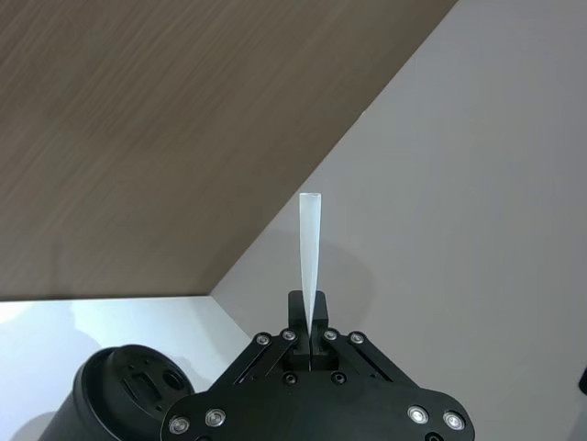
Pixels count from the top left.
Checking the spot at pixel (516, 24) against the spot at pixel (138, 213), the one with less depth is the spot at pixel (138, 213).
Checking the spot at pixel (470, 249) against the spot at pixel (195, 174), the one with less depth is the spot at pixel (195, 174).
The distance between the lens and the spot at pixel (470, 305) is 59.4 cm.
The spot at pixel (516, 24) and the spot at pixel (470, 249) sit about 38.3 cm from each other.
